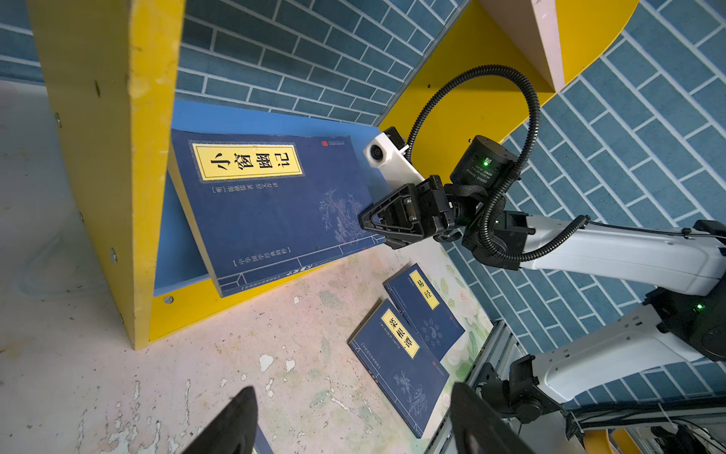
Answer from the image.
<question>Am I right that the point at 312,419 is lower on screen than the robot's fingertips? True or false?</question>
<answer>true</answer>
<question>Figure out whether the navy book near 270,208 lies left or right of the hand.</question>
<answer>left</answer>
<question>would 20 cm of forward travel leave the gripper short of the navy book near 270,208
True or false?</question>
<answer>false</answer>
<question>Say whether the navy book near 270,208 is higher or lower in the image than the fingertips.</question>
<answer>higher</answer>
